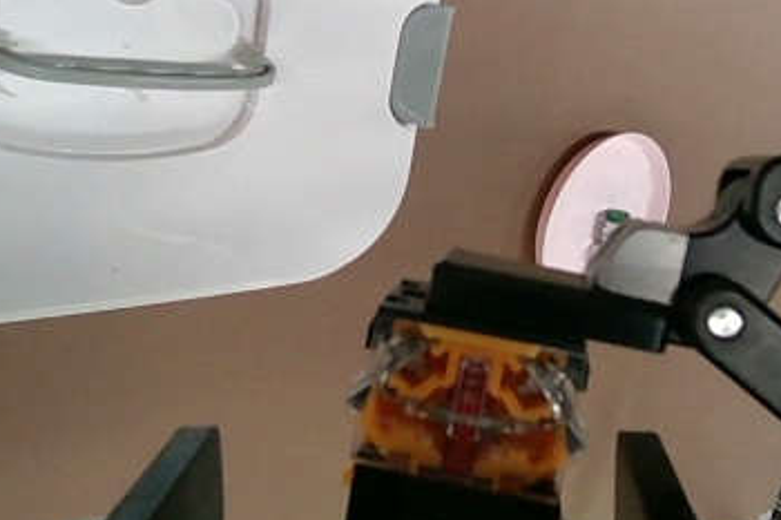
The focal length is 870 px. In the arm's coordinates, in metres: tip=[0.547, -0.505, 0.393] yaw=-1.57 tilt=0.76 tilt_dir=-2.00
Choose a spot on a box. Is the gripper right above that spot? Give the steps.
Box: pixel (88, 179)
Where the gripper would land: (34, 158)
Gap right in the picture ≈ 0.018 m
Gap up in the picture ≈ -0.015 m
Picture right, in the arm's axes = (cos(yaw), sin(yaw)) = (cos(-1.57), sin(-1.57)) = (0.001, -1.000)
Picture up, in the arm's axes = (-sin(yaw), cos(yaw)) = (1.000, 0.001)
Move = gap right × picture right + gap up × picture up = 0.018 × (0.001, -1.000) + (-0.015) × (1.000, 0.001) = (-0.015, -0.018) m
Target = tip + move = (0.547, -0.505) + (-0.015, -0.018) = (0.532, -0.523) m
Length of the move = √((-0.015)² + (-0.018)²) = 0.023 m
Lined up (within 0.02 m)? 0.023 ≥ 0.02, so no
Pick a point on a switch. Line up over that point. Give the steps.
Switch: pixel (458, 458)
Where the gripper would land: (34, 158)
Gap right in the picture ≈ -0.015 m, after correcting for the viewing angle (in raw pixels, the point is right of the landing spot)
Gap up in the picture ≈ 0.036 m, after correcting for the viewing angle (in raw pixels, the point is below the landing spot)
Picture right, in the arm's axes = (cos(yaw), sin(yaw)) = (cos(-1.57), sin(-1.57)) = (0.001, -1.000)
Picture up, in the arm's axes = (-sin(yaw), cos(yaw)) = (1.000, 0.001)
Move = gap right × picture right + gap up × picture up = -0.015 × (0.001, -1.000) + 0.036 × (1.000, 0.001) = (0.036, 0.015) m
Target = tip + move = (0.547, -0.505) + (0.036, 0.015) = (0.583, -0.490) m
Length of the move = √(0.036² + 0.015²) = 0.039 m
Lined up before moving (within 0.02 m)? 0.039 ≥ 0.02, so no
